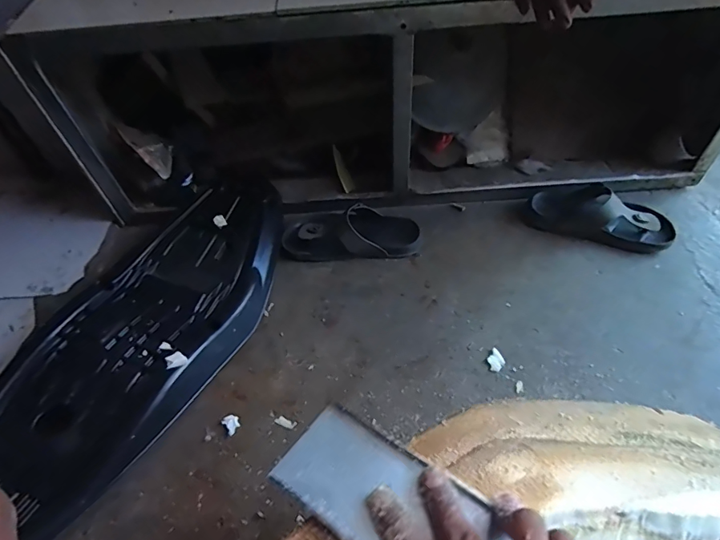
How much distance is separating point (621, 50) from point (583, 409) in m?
0.660

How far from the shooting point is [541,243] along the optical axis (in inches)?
33.78

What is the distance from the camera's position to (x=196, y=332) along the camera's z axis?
71.4cm

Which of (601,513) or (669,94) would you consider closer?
(601,513)

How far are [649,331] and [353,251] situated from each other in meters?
0.515

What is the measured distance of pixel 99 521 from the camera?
24.03 inches

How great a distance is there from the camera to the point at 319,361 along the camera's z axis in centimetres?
73.6

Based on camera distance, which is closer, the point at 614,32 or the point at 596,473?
the point at 596,473

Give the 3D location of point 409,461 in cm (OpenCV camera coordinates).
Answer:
(3.7, 14.3, 33.3)

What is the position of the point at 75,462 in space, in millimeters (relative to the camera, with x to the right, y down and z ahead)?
(-373, 253, 587)

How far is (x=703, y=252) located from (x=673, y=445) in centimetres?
54.7

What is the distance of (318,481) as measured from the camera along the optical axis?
326 millimetres

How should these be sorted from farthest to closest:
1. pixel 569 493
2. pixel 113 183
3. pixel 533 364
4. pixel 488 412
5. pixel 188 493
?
1. pixel 113 183
2. pixel 533 364
3. pixel 188 493
4. pixel 488 412
5. pixel 569 493

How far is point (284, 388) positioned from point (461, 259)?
40.4cm

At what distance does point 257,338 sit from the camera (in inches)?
30.16

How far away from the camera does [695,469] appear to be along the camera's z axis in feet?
1.341

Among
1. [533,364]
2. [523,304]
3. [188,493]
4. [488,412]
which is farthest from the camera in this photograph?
[523,304]

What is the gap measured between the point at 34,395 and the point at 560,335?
2.619 feet

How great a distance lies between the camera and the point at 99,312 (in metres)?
0.709

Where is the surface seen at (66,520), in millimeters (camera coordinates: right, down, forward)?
(-345, 294, 525)

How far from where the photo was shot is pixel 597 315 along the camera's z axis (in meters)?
0.759

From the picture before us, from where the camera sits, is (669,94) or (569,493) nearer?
(569,493)

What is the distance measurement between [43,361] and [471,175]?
2.694 ft
